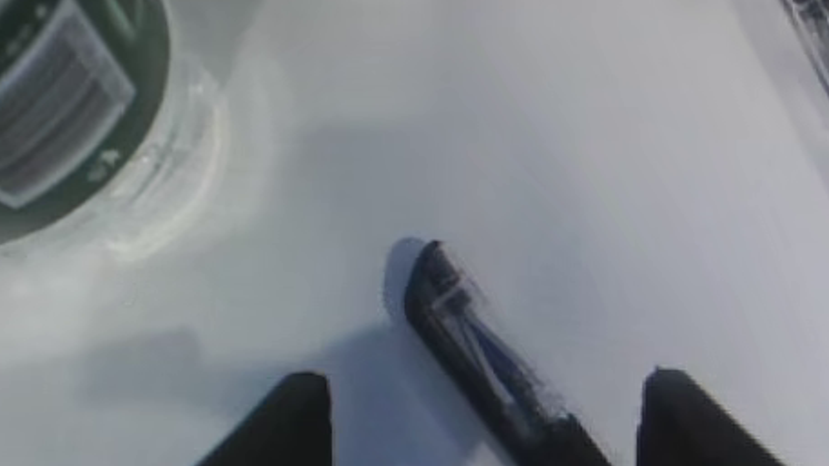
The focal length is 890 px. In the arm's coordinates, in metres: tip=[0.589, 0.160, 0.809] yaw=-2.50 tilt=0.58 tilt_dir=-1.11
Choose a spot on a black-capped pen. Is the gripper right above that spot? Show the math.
Black-capped pen: at (497, 367)
Going straight down, the gripper lands at: (459, 423)
Error right in the picture ≈ 0.006 m
Error up in the picture ≈ 0.010 m
Picture right, in the arm's axes = (cos(yaw), sin(yaw)) = (cos(-2.50), sin(-2.50)) = (-0.801, -0.598)
Picture up, in the arm's axes = (-sin(yaw), cos(yaw)) = (0.598, -0.801)
Move = error right * picture right + error up * picture up = 0.006 * (-0.801, -0.598) + 0.010 * (0.598, -0.801) = (0.001, -0.012) m
New position = tip + move = (0.589, 0.160) + (0.001, -0.012) = (0.590, 0.148) m
Length of the move = sqrt(0.001^2 + (-0.012)^2) = 0.012 m
Lined up (within 0.02 m)? 0.012 < 0.02, so yes
